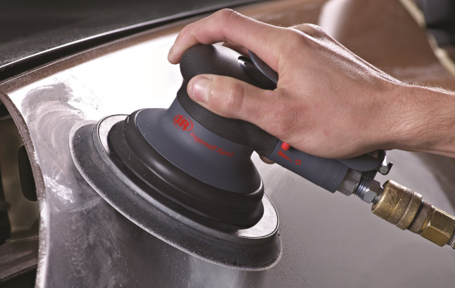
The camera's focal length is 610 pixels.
A ruler laid along the sander base disc would read about 144 mm.
The vector from the knurled metal sleeve seen at (x=397, y=204) to the sander base disc seen at (x=170, y=212) has a length of 152 mm.
To fit around the knurled metal sleeve seen at (x=397, y=204), the fingers should spread 26 mm.
The sander base disc is at a depth of 372 mm.
